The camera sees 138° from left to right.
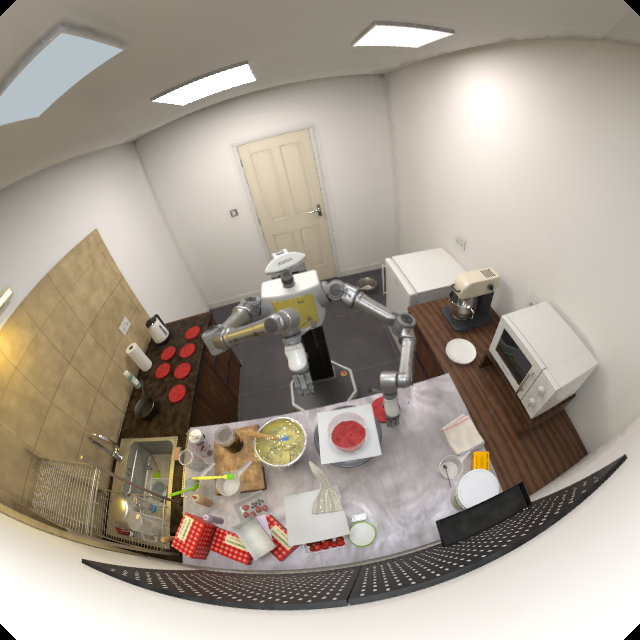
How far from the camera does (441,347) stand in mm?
1534

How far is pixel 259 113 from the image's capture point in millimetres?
2117

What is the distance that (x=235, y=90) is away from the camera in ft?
5.41

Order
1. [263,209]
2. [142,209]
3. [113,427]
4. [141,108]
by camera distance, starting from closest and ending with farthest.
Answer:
1. [141,108]
2. [113,427]
3. [142,209]
4. [263,209]

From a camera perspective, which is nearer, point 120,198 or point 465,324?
point 465,324

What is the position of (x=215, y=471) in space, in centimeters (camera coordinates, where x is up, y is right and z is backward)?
(-75.1, -51.8, -110.2)

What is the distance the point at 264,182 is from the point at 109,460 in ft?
9.75

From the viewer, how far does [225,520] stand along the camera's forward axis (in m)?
0.93

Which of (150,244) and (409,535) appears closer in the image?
(409,535)

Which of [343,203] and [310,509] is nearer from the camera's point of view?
[310,509]

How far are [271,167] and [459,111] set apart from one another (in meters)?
1.99

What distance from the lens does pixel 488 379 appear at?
4.248 ft

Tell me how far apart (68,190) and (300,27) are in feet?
6.13

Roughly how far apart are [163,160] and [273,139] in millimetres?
1258

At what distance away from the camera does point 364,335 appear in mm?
2778

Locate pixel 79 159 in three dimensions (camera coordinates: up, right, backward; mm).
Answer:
(1288, -1930, -1220)

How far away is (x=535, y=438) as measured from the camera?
96.4cm

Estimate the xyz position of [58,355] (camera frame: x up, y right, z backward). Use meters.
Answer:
(-0.214, -1.575, -1.039)

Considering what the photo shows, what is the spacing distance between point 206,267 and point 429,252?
8.793ft

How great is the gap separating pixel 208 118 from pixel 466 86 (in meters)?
2.40

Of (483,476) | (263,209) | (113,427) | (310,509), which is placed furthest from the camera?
(263,209)

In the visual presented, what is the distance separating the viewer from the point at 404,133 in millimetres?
2149

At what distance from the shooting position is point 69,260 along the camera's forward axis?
1.22m
